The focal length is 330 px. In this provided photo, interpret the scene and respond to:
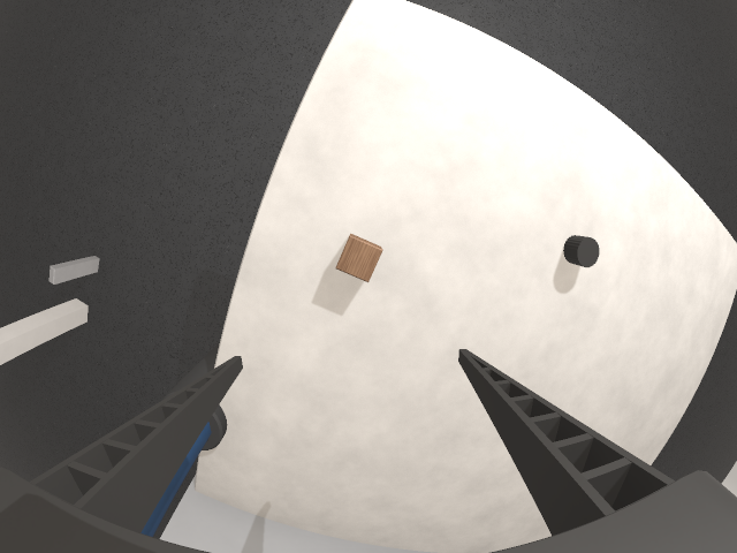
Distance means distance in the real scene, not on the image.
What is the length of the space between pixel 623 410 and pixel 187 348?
135.1cm

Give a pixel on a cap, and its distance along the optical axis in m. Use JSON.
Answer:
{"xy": [582, 250], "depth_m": 0.305}

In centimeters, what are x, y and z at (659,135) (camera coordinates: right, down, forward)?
(134.7, -65.3, 102.5)

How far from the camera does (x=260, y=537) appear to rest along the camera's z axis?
1.183 ft

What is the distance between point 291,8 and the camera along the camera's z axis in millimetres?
923

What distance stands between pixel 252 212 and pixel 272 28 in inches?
27.38

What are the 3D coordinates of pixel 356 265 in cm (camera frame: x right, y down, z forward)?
(-1.1, -1.0, 29.8)

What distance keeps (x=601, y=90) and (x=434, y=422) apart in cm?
144.3

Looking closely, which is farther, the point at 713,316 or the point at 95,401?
the point at 95,401

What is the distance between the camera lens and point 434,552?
1.395 feet

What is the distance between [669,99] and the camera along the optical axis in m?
0.987

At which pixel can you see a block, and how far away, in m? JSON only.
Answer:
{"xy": [359, 257], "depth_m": 0.296}

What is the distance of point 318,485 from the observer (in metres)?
0.385

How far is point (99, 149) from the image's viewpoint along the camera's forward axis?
98.9cm

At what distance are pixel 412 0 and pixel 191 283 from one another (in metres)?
1.336

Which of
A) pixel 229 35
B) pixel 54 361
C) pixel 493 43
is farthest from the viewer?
pixel 54 361

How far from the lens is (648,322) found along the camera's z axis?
35.5 cm

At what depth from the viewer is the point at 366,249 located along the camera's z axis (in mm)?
295

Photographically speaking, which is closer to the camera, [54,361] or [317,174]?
[317,174]
